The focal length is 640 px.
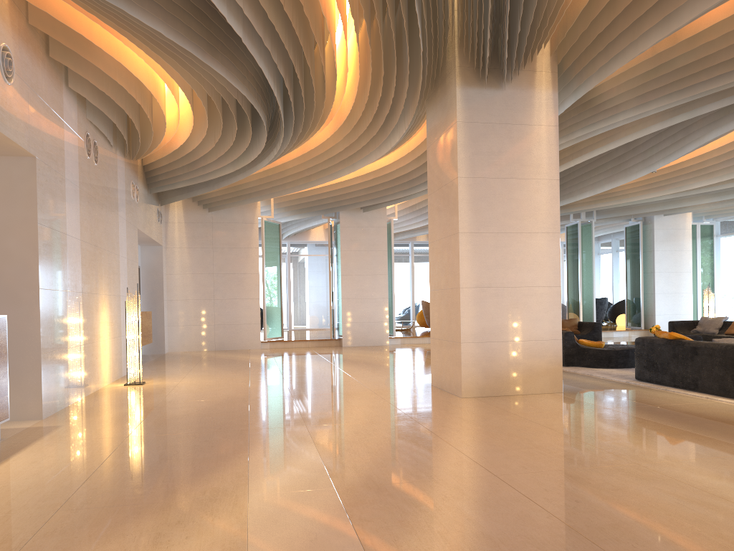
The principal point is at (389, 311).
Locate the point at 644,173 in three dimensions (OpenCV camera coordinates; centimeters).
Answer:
(498, -270, 1242)

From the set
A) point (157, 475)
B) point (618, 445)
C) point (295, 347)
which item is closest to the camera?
point (157, 475)

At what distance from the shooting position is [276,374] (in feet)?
33.4

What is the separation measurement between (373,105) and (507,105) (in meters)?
2.32

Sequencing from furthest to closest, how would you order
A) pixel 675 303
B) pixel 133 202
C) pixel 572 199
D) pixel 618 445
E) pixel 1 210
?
1. pixel 675 303
2. pixel 572 199
3. pixel 133 202
4. pixel 1 210
5. pixel 618 445

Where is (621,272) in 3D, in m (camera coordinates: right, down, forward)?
(9.09, -1.56, 24.83)

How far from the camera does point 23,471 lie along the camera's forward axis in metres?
4.27

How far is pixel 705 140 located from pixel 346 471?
8.57 meters

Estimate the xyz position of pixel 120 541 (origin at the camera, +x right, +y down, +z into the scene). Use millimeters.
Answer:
(-1248, 1062, 2950)

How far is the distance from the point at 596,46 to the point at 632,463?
4.57m

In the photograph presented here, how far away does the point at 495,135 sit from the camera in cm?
728

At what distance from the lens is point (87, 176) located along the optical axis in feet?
27.1

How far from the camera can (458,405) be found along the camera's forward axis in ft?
21.9

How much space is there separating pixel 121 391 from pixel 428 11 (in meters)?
6.15

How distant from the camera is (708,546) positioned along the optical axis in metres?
2.76

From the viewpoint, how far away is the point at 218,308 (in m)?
16.2

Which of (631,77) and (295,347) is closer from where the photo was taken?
(631,77)

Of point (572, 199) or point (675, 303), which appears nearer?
point (572, 199)

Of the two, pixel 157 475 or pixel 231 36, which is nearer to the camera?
pixel 157 475

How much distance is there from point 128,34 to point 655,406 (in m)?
6.68

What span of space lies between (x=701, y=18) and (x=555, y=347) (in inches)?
152

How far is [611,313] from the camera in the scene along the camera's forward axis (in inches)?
901

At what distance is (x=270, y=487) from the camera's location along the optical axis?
378cm
